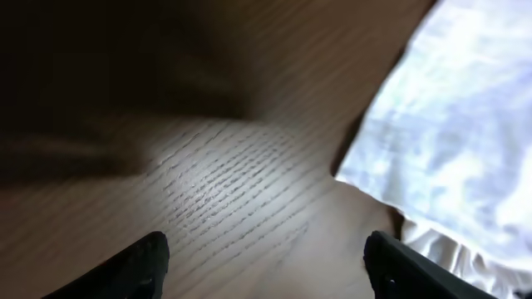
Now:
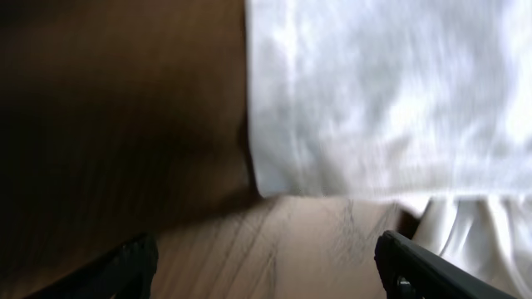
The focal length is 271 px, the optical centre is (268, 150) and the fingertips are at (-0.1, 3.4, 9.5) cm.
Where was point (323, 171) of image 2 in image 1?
[393, 182]
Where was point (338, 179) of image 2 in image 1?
[400, 193]
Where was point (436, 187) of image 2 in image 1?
[446, 226]
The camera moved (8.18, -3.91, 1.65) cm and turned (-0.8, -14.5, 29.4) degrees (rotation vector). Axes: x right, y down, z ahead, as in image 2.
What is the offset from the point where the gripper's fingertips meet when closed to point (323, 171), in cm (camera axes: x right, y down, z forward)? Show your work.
Same point in image 1: (393, 182)
Lens distortion: small
Without the rotation = (393, 182) rotated by (0.8, 14.5, -29.4) degrees = (485, 87)
Shift in x = 485 - 323 = 162 px
Pixels from centre = 485 - 268 = 217 px
Depth = (focal length * move right - pixels from centre * move ahead) / shift = (271 * 8.18 - 217 * 1.65) / 162 = (2216.78 - 358.05) / 162 = 1858.73 / 162 = 11.5 cm
Right of the camera = (x - centre x) * depth / focal length = (323 - 268) * 11.5 / 271 = 2.3 cm
Down from the camera = (y - centre y) * depth / focal length = (171 - 150) * 11.5 / 271 = 0.9 cm
Offset = (right, down, depth) - fingertips = (2.3, 0.9, 11.5) - (-0.1, 3.4, 9.5) = (2.4, -2.5, 2.0) cm
Between the fingers? no
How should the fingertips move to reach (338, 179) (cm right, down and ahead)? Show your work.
Same point in image 1: (400, 193)
Lens distortion: small
Without the rotation = (400, 193) rotated by (0.8, 14.5, -29.4) degrees = (501, 94)
Shift in x = 501 - 338 = 163 px
Pixels from centre = 501 - 268 = 233 px
Depth = (focal length * move right - pixels from centre * move ahead) / shift = (271 * 8.18 - 233 * 1.65) / 163 = (2216.78 - 384.45) / 163 = 1832.33 / 163 = 11.2 cm
Right of the camera = (x - centre x) * depth / focal length = (338 - 268) * 11.2 / 271 = 2.9 cm
Down from the camera = (y - centre y) * depth / focal length = (179 - 150) * 11.2 / 271 = 1.2 cm
Offset = (right, down, depth) - fingertips = (2.9, 1.2, 11.2) - (-0.1, 3.4, 9.5) = (3.0, -2.2, 1.7) cm
Between the fingers? no
